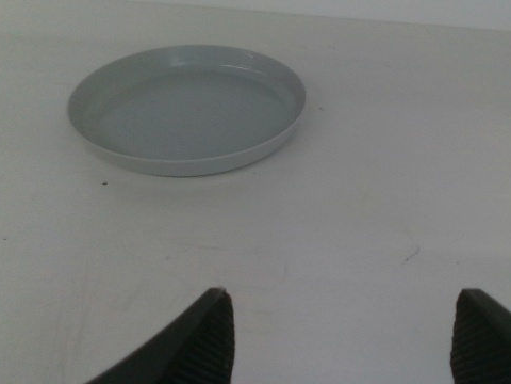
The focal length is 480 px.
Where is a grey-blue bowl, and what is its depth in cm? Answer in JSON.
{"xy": [186, 107], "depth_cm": 41.2}
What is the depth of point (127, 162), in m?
0.33
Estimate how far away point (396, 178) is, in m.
0.36
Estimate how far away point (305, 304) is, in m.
0.27
